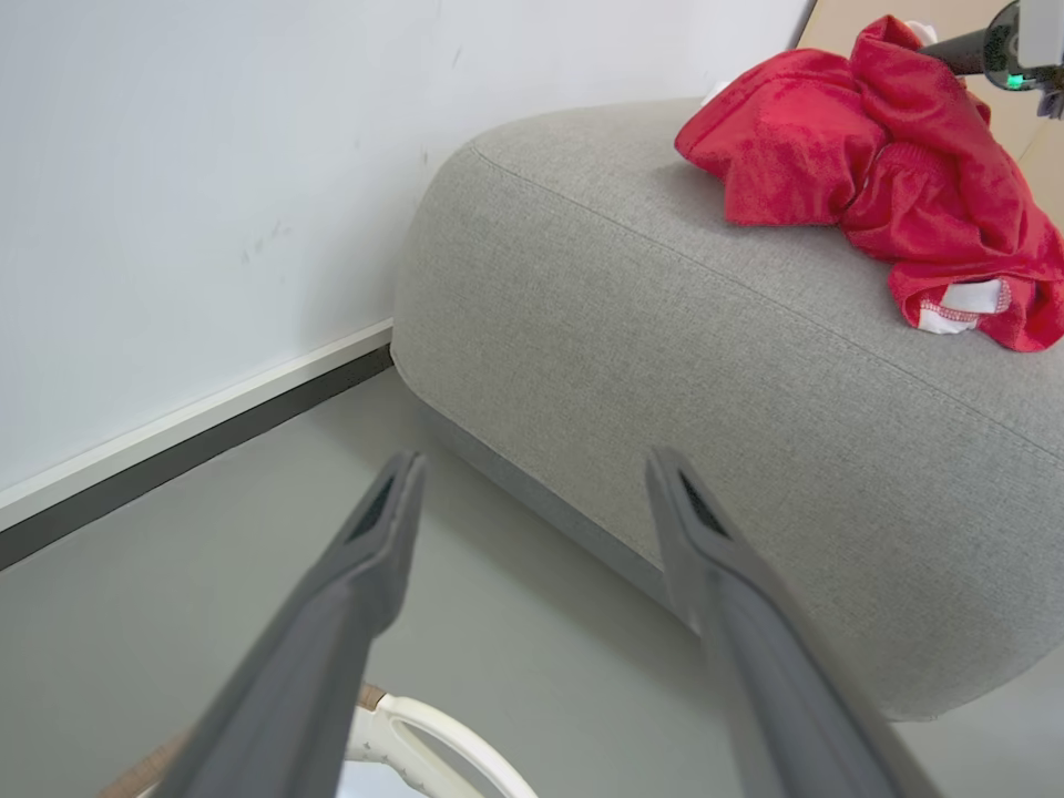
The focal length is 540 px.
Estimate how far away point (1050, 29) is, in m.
0.25
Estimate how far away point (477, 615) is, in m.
0.48
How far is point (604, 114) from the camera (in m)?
0.47
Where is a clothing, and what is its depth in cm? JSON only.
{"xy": [877, 190], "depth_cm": 32.4}
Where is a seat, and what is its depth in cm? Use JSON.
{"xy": [701, 366], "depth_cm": 34.4}
